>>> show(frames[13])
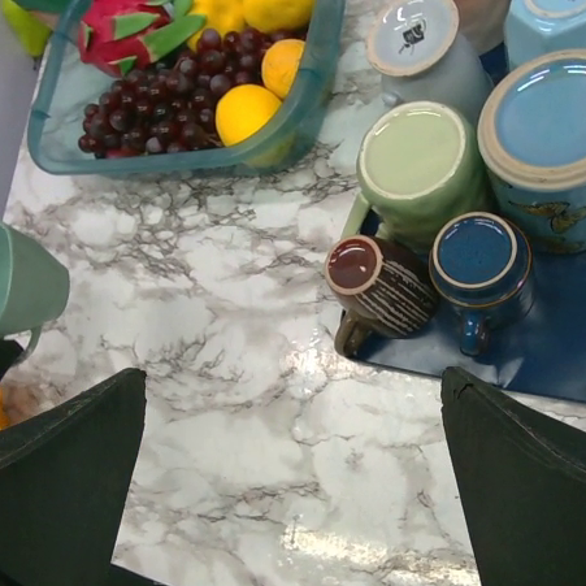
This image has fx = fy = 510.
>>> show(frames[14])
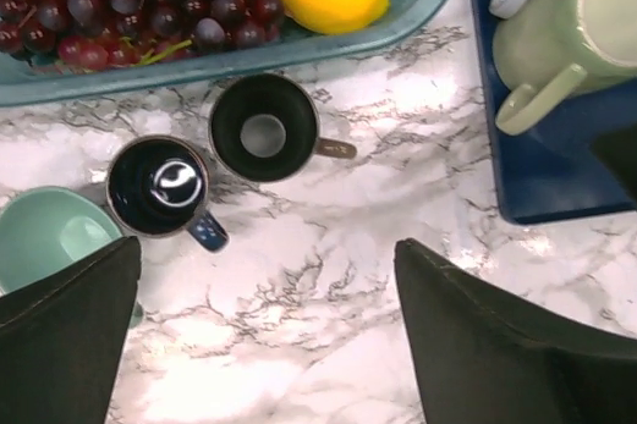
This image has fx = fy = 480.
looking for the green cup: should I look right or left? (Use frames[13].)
left
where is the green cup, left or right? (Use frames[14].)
left
